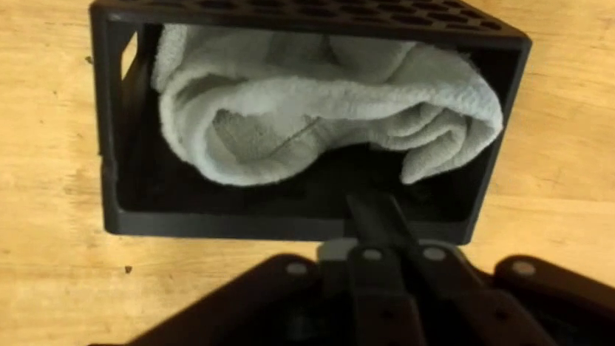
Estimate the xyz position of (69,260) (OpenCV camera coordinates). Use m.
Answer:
(-0.157, 0.058, 0.350)

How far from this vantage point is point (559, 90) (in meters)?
0.335

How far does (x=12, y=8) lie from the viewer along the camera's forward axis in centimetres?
26.9

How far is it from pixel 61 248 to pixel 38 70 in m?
0.120

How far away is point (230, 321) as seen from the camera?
0.102 meters

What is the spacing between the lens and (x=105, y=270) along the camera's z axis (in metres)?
0.357

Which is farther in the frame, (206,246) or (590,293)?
(206,246)

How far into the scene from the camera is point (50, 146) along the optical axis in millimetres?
309

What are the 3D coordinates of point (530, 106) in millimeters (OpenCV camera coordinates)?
(135, -40, 338)

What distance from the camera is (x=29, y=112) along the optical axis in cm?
29.7

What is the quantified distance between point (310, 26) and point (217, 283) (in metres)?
0.241

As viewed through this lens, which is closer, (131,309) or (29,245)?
(29,245)

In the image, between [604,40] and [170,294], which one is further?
[170,294]

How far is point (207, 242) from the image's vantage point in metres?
0.357

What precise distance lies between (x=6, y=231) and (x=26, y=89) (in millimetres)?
99

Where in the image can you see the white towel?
(327, 98)

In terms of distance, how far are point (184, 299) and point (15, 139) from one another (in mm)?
155

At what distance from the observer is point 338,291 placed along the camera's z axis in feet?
0.401
